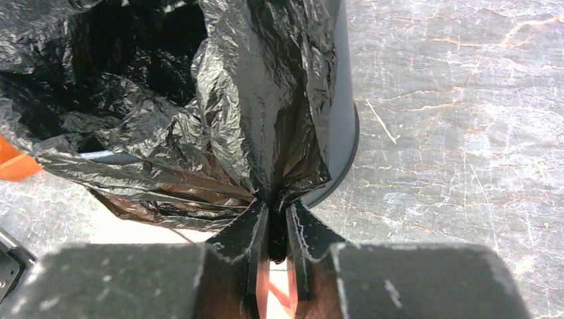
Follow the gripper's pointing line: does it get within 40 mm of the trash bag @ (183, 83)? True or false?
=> false
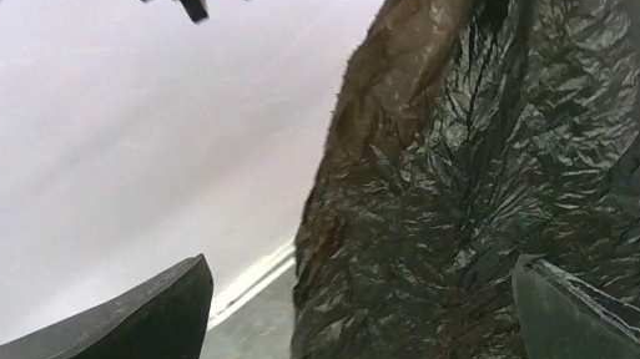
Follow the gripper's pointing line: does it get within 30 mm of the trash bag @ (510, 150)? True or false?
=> false
